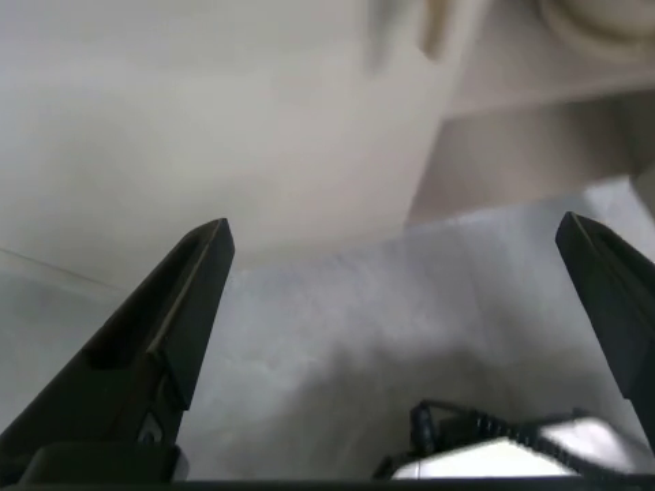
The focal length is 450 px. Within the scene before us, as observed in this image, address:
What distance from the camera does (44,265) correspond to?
471mm

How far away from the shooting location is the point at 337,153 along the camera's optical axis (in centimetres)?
37.2

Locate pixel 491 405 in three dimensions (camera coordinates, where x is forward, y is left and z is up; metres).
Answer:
(0.699, -0.268, -0.261)

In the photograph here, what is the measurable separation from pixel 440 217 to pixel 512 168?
0.143 metres

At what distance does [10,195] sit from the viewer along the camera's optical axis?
13.15 inches

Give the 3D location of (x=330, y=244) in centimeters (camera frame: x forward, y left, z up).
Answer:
(63.3, -0.6, 0.1)

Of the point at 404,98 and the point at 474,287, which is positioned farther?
the point at 474,287

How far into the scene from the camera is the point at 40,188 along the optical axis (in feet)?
1.095

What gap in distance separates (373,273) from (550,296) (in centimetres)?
31.3

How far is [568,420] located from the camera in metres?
0.473

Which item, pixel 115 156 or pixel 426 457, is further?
pixel 426 457

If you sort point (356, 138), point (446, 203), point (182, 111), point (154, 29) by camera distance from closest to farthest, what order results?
point (154, 29) < point (182, 111) < point (356, 138) < point (446, 203)

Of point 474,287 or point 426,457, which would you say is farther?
point 474,287

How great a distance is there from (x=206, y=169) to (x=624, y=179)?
0.651m

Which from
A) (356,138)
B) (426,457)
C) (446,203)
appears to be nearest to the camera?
(356,138)

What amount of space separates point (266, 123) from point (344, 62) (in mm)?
74

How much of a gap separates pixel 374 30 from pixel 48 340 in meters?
0.468

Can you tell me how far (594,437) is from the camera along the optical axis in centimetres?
46.2

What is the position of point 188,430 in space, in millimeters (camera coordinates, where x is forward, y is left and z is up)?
(704, 213, -287)

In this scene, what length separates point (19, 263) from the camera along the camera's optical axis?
0.450 meters

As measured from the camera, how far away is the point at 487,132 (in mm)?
695

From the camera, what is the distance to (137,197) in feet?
1.227

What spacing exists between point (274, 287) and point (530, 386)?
0.456m
